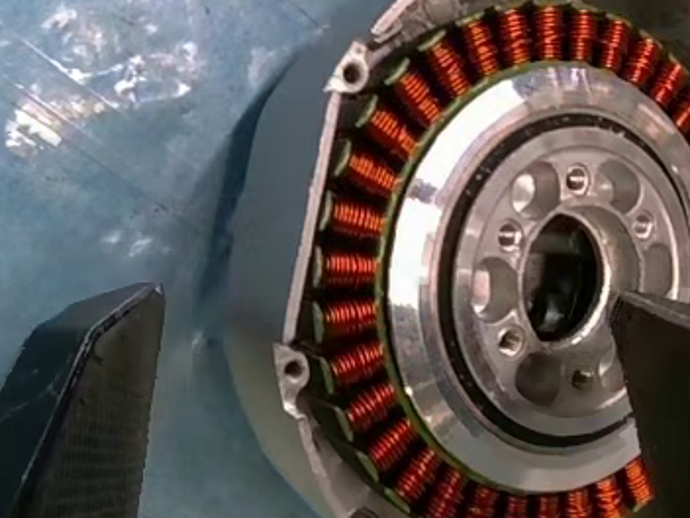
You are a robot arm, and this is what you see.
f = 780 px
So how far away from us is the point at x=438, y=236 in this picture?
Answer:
10.8 cm
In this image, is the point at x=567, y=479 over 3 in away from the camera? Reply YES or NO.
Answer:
YES
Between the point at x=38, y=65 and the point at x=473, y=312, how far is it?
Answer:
7.0 cm
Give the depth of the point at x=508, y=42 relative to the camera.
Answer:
11.2 cm
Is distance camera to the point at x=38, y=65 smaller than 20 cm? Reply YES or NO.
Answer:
YES
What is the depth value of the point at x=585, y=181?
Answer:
11.9 cm
